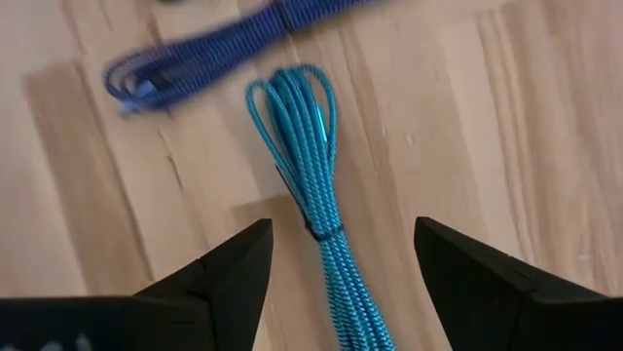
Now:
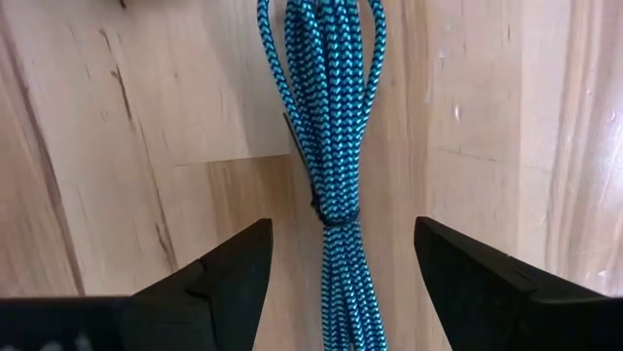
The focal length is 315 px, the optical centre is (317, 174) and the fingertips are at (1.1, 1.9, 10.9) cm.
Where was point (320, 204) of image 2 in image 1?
[311, 226]
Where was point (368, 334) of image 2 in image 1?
[369, 330]
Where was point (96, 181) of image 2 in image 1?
[164, 230]
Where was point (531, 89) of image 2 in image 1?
[467, 112]
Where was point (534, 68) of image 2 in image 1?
[465, 97]
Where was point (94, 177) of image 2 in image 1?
[162, 227]
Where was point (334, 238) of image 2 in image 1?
[325, 249]
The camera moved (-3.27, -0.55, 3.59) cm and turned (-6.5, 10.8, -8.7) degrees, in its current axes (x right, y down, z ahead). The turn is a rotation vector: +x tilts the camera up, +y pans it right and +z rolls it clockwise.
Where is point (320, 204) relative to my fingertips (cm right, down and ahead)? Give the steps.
Same point in image 1: (311, 226)
Lens distortion: small
With the camera's turn undone = (311, 226) rotated by (6.5, -10.8, 8.7) degrees = (246, 185)
Parallax in x = 246 − 320 = -74 px
Pixels from centre = 246 − 317 = -71 px
Depth = (focal length × move right − pixels from centre × move ahead) ÷ parallax = (315 × (-3.27) − (-71) × 3.59) ÷ (-74) = (-1030.05 − (-254.89)) ÷ (-74) = -775.16 ÷ (-74) = 10.5 cm
Right of the camera = (x − centre x) × depth ÷ focal length = (320 − 317) × 10.5 ÷ 315 = 0.1 cm
Down from the camera = (y − centre y) × depth ÷ focal length = (204 − 174) × 10.5 ÷ 315 = 1.0 cm
Offset = (right, down, depth) − fingertips = (0.1, 1.0, 10.5) − (1.1, 1.9, 10.9) = (-1.0, -0.9, -0.4) cm
If I closed now, would that point be between the fingertips? yes
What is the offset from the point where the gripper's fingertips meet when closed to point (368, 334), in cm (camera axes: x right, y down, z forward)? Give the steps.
Same point in image 1: (369, 330)
Lens distortion: small
With the camera's turn undone = (369, 330) rotated by (6.5, -10.8, 8.7) degrees = (288, 288)
Parallax in x = 288 − 368 = -80 px
Pixels from centre = 288 − 317 = -29 px
Depth = (focal length × move right − pixels from centre × move ahead) ÷ parallax = (315 × (-3.27) − (-29) × 3.59) ÷ (-80) = (-1030.05 − (-104.11)) ÷ (-80) = -925.94 ÷ (-80) = 11.6 cm
Right of the camera = (x − centre x) × depth ÷ focal length = (368 − 317) × 11.6 ÷ 315 = 1.9 cm
Down from the camera = (y − centre y) × depth ÷ focal length = (334 − 174) × 11.6 ÷ 315 = 5.9 cm
Offset = (right, down, depth) − fingertips = (1.9, 5.9, 11.6) − (1.1, 1.9, 10.9) = (0.8, 4.0, 0.7) cm
If I closed now, would that point be between the fingertips? no
